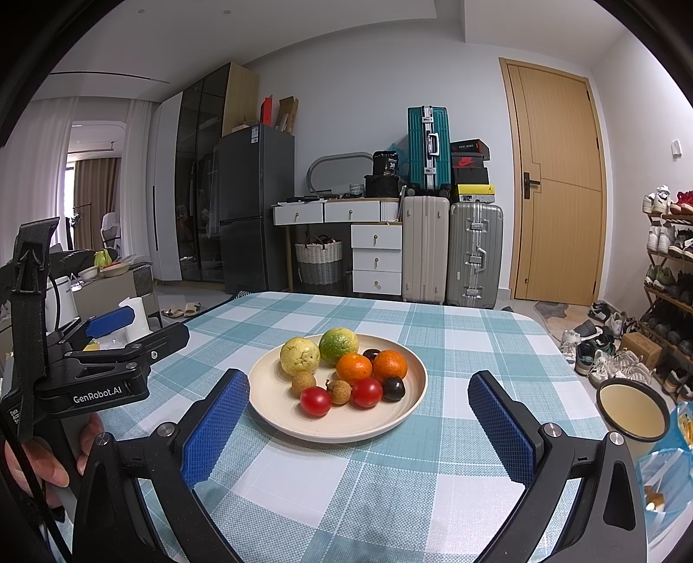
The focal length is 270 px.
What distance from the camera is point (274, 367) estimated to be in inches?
12.68

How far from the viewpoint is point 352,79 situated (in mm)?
1961

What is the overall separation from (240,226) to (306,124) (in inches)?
47.90

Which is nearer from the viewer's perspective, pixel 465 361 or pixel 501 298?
pixel 465 361

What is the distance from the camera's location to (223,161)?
200.9cm

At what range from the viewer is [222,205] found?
2.155m

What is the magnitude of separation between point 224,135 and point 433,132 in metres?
1.926

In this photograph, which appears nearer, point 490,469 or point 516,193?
point 490,469

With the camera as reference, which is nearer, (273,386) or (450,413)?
(450,413)

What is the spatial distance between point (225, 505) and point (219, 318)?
0.397 metres

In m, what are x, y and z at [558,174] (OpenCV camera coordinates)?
(1.880, -1.186, 1.775)

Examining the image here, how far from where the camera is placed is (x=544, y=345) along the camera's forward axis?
369 mm

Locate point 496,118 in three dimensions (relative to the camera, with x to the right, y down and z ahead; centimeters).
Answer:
(126.0, -166.6, 176.9)

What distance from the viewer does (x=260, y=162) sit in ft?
6.140

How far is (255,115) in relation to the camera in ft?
7.502

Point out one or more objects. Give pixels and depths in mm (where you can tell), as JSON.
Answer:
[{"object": "cream-filled round cup", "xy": [631, 410]}, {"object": "cream plate", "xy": [402, 412]}, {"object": "yellow citrus", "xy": [300, 356], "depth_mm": 298}, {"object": "green citrus", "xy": [339, 345], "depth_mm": 328}, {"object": "snack bag", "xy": [663, 477]}]

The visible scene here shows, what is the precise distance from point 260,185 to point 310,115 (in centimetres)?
99.0

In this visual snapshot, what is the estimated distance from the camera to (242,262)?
224.3cm
